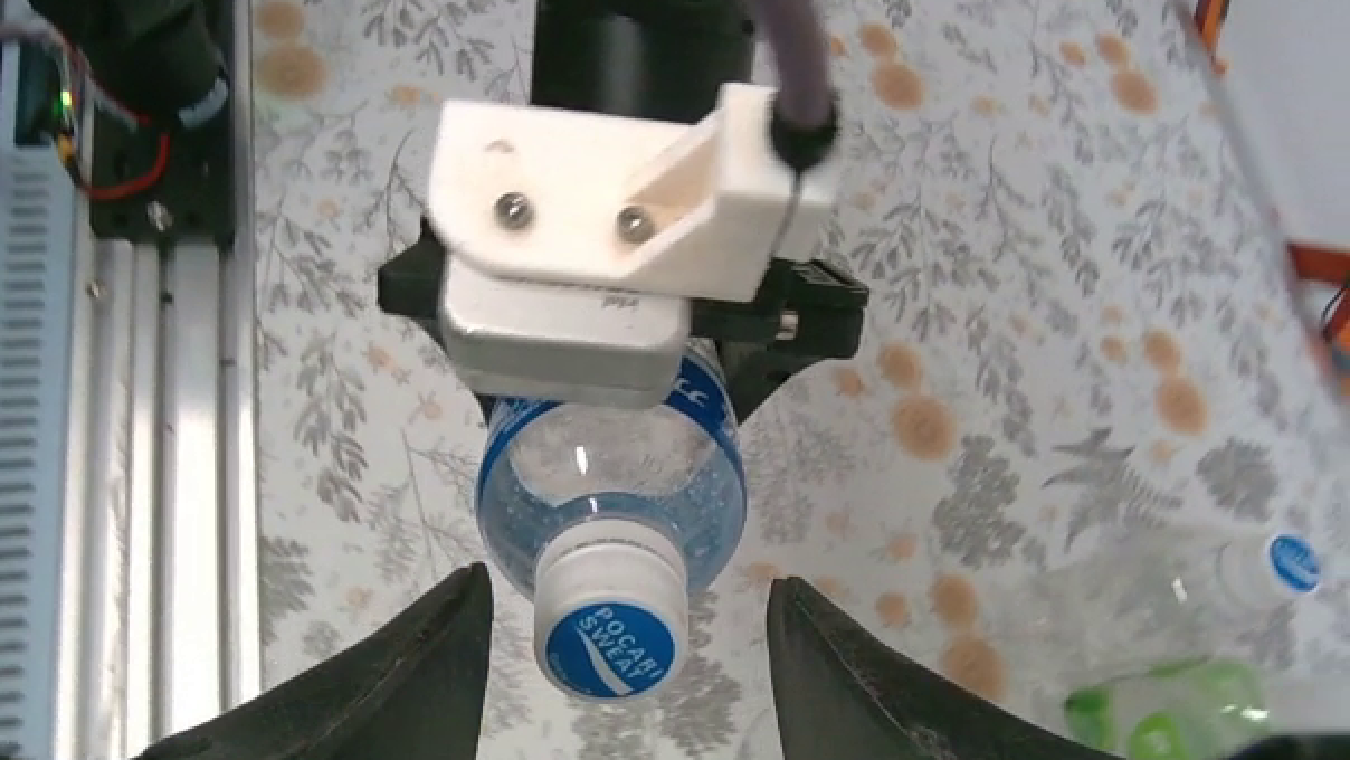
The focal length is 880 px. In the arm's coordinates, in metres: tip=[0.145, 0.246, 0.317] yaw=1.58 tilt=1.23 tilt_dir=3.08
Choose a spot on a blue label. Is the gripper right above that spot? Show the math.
Blue label: at (698, 392)
Where the gripper would land: (615, 611)
Gap right in the image ≈ 0.023 m
Gap up in the image ≈ 0.056 m
Image right, in the arm's axes = (cos(yaw), sin(yaw)) = (cos(1.58), sin(1.58)) = (-0.009, 1.000)
Image up, in the arm's axes = (-sin(yaw), cos(yaw)) = (-1.000, -0.009)
Move = gap right · image right + gap up · image up = 0.023 · (-0.009, 1.000) + 0.056 · (-1.000, -0.009) = (-0.056, 0.022) m
Target = tip + move = (0.145, 0.246) + (-0.056, 0.022) = (0.089, 0.268) m
Distance to move = √((-0.056)² + 0.022²) = 0.060 m
Lined up (within 0.02 m)? 0.060 ≥ 0.02, so no
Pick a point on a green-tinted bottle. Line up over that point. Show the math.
Green-tinted bottle: at (1163, 714)
Where the gripper would land: (615, 611)
Gap right in the image ≈ 0.293 m
Gap up in the image ≈ 0.004 m
Image right, in the arm's axes = (cos(yaw), sin(yaw)) = (cos(1.58), sin(1.58)) = (-0.009, 1.000)
Image up, in the arm's axes = (-sin(yaw), cos(yaw)) = (-1.000, -0.009)
Move = gap right · image right + gap up · image up = 0.293 · (-0.009, 1.000) + 0.004 · (-1.000, -0.009) = (-0.007, 0.293) m
Target = tip + move = (0.145, 0.246) + (-0.007, 0.293) = (0.138, 0.539) m
Distance to move = √((-0.007)² + 0.293²) = 0.293 m
Lined up before the move (within 0.02 m)? 0.293 ≥ 0.02, so no
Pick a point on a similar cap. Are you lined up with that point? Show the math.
Similar cap: at (1290, 564)
Where the gripper would land: (615, 611)
Gap right in the image ≈ 0.305 m
Gap up in the image ≈ 0.058 m
Image right, in the arm's axes = (cos(yaw), sin(yaw)) = (cos(1.58), sin(1.58)) = (-0.009, 1.000)
Image up, in the arm's axes = (-sin(yaw), cos(yaw)) = (-1.000, -0.009)
Move = gap right · image right + gap up · image up = 0.305 · (-0.009, 1.000) + 0.058 · (-1.000, -0.009) = (-0.061, 0.304) m
Target = tip + move = (0.145, 0.246) + (-0.061, 0.304) = (0.084, 0.550) m
Distance to move = √((-0.061)² + 0.304²) = 0.310 m
Lined up (within 0.02 m)? 0.310 ≥ 0.02, so no
